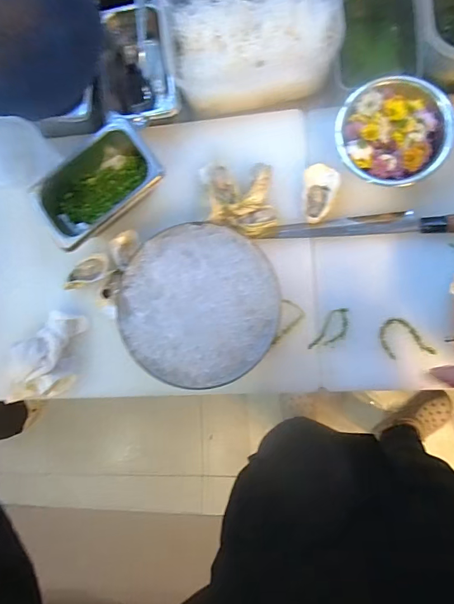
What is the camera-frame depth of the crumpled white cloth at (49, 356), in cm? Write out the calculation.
Edges: (55, 310), (33, 399)
Physical span across the line of sight: about 13.1 cm
Apparent span = sqrt((55 - 33)^2 + (399 - 310)^2) = 92 px
Focal length: about 400 px
Depth = focal length * physical span / apparent span = 400 * 13.1 / 92 = 57.0 cm
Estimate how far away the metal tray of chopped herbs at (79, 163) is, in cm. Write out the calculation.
Edges: (47, 224), (144, 142)
Physical span across the line of sight: about 18.0 cm
Apparent span = sqrt((144 - 47)^2 + (224 - 142)^2) = 127 px
Depth = focal length * physical span / apparent span = 400 * 18.0 / 127 = 56.7 cm
